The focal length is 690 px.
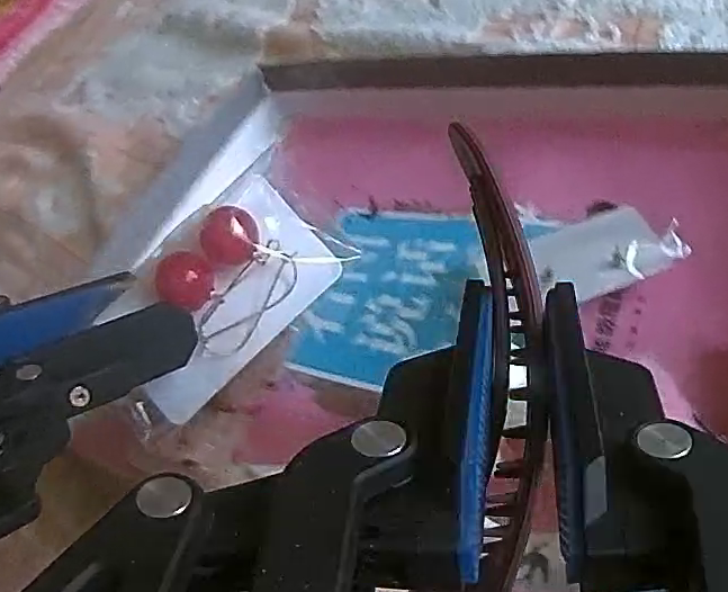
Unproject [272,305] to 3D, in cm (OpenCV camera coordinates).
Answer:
(-2.6, 0.3, 19.7)

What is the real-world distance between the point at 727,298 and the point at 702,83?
0.318 ft

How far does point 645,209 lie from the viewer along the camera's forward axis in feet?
0.817

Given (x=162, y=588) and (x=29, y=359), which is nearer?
(x=162, y=588)

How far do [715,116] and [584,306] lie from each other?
4.08 inches

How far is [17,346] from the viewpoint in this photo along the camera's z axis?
18.2cm

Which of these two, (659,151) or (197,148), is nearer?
(659,151)

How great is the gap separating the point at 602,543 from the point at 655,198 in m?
0.213

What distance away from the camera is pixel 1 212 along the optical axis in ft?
1.498

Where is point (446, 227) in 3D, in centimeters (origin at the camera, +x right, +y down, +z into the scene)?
(3.4, -2.8, 28.4)

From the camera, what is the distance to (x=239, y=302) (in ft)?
0.633

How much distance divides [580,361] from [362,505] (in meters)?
0.040

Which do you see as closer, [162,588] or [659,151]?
[162,588]

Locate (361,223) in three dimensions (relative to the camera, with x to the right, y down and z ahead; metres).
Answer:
(-0.001, -0.032, 0.310)

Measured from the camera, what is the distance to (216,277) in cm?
19.0

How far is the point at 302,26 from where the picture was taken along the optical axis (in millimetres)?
443

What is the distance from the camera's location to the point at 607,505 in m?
0.072

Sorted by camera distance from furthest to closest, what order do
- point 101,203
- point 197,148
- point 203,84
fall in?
point 203,84 → point 101,203 → point 197,148

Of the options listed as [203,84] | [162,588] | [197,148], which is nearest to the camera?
[162,588]

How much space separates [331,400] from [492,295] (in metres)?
0.151

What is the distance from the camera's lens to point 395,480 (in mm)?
79

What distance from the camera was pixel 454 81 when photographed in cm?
31.2
